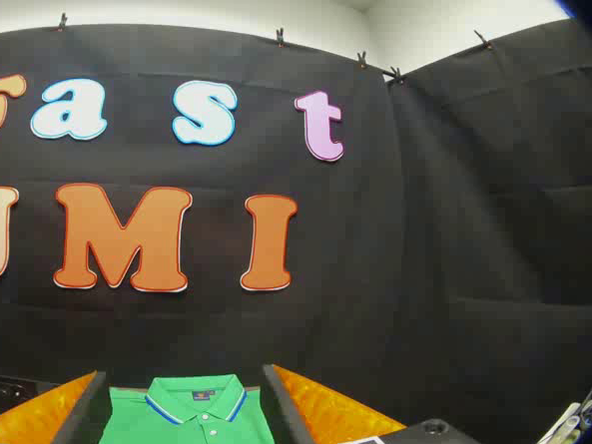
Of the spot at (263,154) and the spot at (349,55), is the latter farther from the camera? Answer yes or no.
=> Yes
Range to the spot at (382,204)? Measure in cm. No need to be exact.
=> About 119 centimetres
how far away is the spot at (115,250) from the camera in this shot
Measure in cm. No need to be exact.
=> About 74 centimetres
